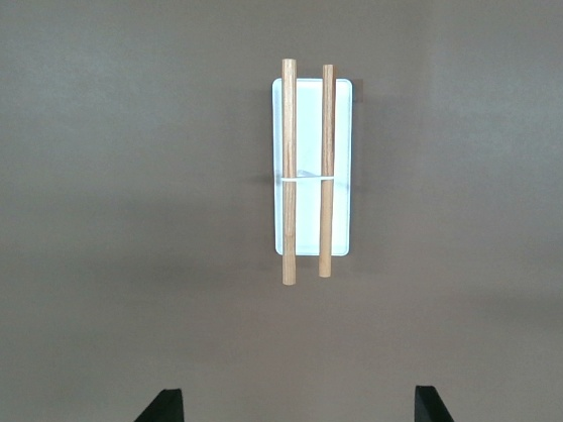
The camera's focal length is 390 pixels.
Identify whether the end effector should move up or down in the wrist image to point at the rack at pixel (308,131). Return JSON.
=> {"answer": "up"}
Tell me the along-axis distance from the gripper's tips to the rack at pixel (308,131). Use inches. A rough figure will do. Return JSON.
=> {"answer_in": 15}
